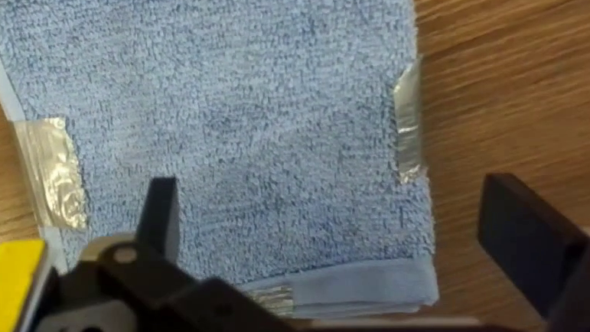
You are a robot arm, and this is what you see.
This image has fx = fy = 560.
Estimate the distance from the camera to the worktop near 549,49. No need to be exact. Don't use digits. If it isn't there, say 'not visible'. Twenty-six centimetres.
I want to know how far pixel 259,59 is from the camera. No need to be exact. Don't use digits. Twenty-two centimetres.
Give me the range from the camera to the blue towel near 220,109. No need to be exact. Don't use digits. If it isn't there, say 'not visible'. Twenty-three centimetres.
